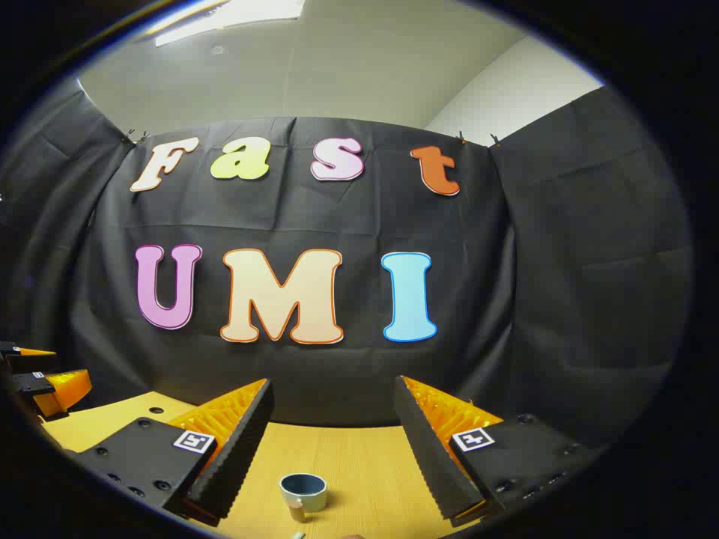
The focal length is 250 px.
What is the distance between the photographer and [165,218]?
0.553m

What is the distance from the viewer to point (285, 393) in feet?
2.008

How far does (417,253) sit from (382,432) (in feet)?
2.194

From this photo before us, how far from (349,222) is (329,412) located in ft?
2.266

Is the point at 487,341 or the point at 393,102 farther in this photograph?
the point at 393,102

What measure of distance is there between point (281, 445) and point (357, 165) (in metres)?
1.099

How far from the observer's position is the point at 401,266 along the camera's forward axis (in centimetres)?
74.7

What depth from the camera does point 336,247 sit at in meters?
0.742

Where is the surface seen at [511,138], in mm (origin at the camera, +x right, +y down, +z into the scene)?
(782, -738, 844)

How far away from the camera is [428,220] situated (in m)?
0.806

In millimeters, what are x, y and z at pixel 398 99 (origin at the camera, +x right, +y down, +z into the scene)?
(415, -1787, 1683)

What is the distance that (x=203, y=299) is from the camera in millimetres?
599

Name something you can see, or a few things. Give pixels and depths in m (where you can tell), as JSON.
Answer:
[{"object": "desktop", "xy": [359, 456], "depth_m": 0.446}, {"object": "small blue-grey cup", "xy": [304, 492]}]

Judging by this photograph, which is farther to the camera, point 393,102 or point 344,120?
point 393,102

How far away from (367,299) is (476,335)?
0.405 m

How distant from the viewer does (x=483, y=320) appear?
0.735 m

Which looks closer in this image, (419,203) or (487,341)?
(487,341)

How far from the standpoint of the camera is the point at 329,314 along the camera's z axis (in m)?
0.685
